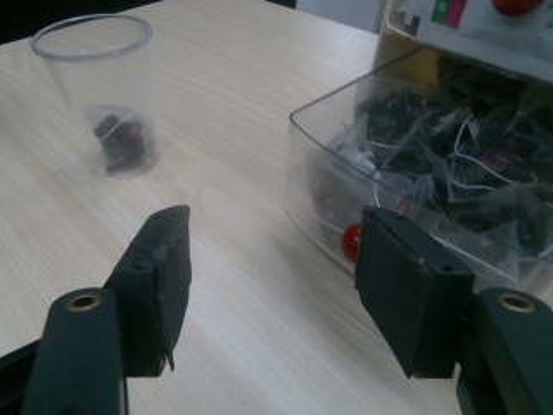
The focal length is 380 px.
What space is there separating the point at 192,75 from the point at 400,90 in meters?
0.238

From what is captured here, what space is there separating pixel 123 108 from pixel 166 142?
2.99 inches

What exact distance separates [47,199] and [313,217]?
0.186m

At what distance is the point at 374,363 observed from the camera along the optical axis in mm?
184

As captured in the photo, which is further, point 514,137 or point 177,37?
point 177,37

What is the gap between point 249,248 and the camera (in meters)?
0.227

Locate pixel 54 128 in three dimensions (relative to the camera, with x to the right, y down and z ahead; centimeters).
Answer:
(-19.2, -6.8, 30.6)

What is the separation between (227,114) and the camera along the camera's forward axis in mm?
333

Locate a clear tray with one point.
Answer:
(470, 185)

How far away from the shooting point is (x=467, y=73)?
0.216 meters

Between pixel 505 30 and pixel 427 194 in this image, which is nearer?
pixel 505 30

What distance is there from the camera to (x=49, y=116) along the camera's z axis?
32.0 centimetres

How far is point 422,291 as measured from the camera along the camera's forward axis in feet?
0.244

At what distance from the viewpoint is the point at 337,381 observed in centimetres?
17.6

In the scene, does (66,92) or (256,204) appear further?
(256,204)

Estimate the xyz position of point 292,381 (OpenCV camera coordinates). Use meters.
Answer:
(0.007, 0.080, 0.175)

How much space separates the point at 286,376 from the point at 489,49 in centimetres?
16.8

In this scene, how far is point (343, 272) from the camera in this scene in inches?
8.66
